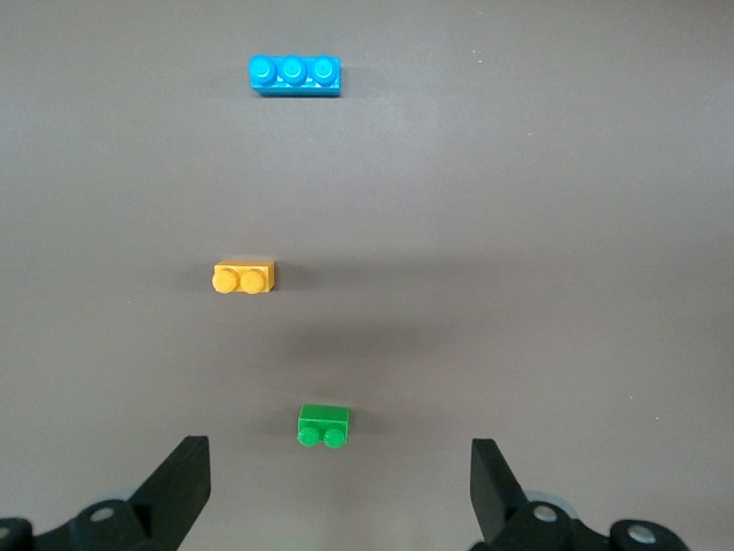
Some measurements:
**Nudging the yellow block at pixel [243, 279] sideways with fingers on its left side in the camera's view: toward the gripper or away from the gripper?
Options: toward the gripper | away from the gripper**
toward the gripper

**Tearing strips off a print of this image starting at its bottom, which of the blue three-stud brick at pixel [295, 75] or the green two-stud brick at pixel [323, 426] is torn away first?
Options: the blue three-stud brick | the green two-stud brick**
the green two-stud brick

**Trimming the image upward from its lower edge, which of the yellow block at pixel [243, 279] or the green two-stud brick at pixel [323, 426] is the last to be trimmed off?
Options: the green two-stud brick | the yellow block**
the yellow block

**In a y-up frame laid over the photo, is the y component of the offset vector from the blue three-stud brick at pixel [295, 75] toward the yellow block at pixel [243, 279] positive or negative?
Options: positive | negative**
negative

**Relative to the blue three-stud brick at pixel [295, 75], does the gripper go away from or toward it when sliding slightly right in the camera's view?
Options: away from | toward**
away from

